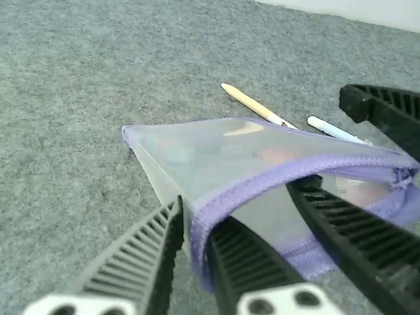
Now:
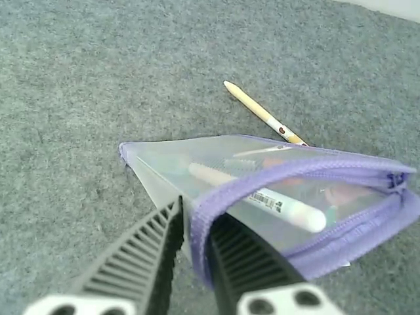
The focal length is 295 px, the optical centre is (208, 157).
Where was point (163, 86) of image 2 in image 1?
[162, 92]
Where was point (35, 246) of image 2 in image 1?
[36, 253]
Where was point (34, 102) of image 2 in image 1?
[34, 110]
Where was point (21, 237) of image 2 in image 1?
[21, 244]
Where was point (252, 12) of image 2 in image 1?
[241, 25]
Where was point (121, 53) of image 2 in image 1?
[119, 64]
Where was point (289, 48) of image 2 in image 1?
[279, 53]
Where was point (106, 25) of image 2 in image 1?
[103, 40]
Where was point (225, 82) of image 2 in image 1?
[223, 84]
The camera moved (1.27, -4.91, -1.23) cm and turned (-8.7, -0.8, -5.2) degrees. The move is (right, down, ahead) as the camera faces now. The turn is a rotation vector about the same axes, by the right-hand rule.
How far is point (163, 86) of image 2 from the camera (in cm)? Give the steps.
Same point in image 1: (162, 92)
Lens distortion: small
With the camera's turn undone = (162, 92) rotated by (8.7, 0.8, 5.2) degrees = (173, 39)
Disparity in y = 39 − 86 = -47 px
Pixels from centre = 39 − 157 = -118 px
Depth = (focal length × move down − pixels from centre × move ahead) / disparity = (295 × (-4.91) − (-118) × (-1.23)) / (-47) = (-1448.45 − 145.14) / (-47) = -1593.59 / (-47) = 33.9 cm
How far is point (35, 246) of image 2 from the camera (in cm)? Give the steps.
Same point in image 1: (36, 253)
Lens distortion: small
With the camera's turn undone = (36, 253) rotated by (8.7, 0.8, 5.2) degrees = (41, 190)
Disparity in y = 190 − 246 = -56 px
Pixels from centre = 190 − 157 = 33 px
Depth = (focal length × move down − pixels from centre × move ahead) / disparity = (295 × (-4.91) − 33 × (-1.23)) / (-56) = (-1448.45 − (-40.59)) / (-56) = -1407.86 / (-56) = 25.1 cm
